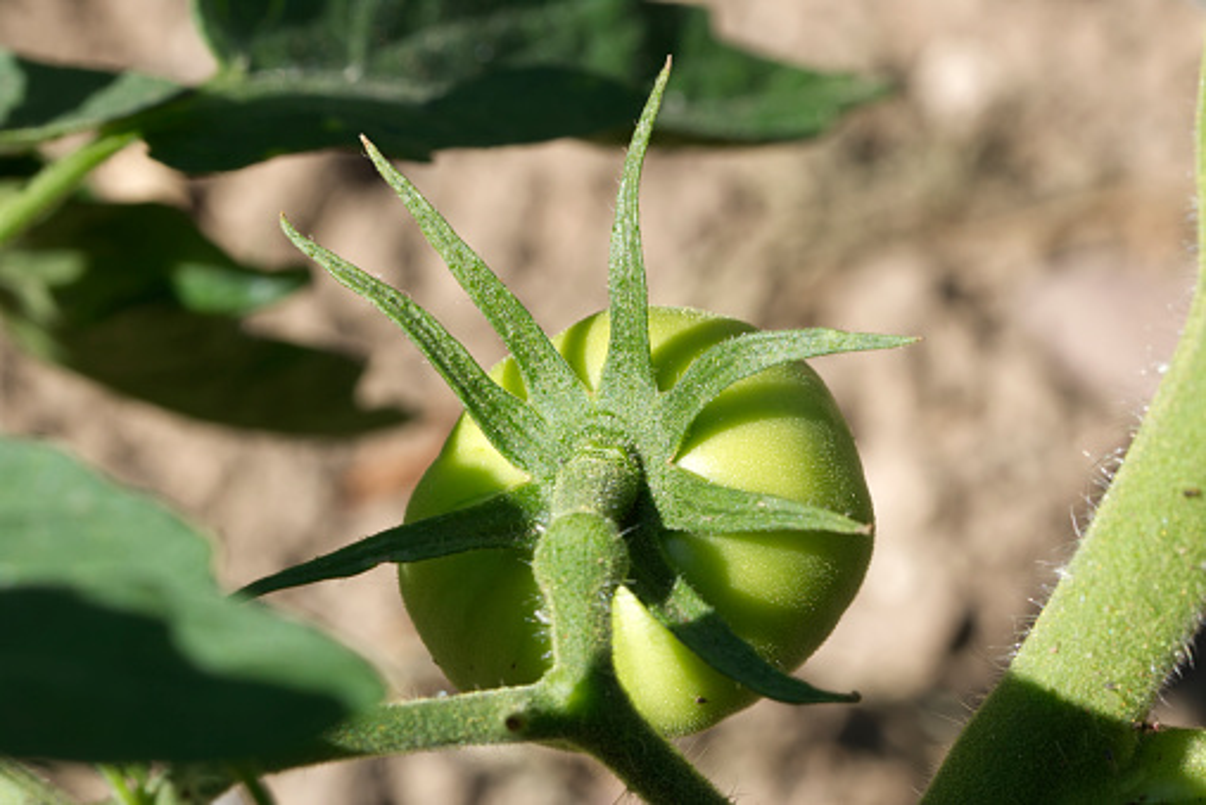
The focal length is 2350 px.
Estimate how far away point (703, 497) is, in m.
0.163
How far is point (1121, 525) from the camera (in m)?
0.165
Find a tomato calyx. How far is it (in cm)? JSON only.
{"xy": [592, 442], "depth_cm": 16.6}
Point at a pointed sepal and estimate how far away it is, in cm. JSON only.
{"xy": [423, 540], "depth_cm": 16.1}
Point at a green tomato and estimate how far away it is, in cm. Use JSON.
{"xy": [718, 566], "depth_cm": 16.5}
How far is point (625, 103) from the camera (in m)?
0.211
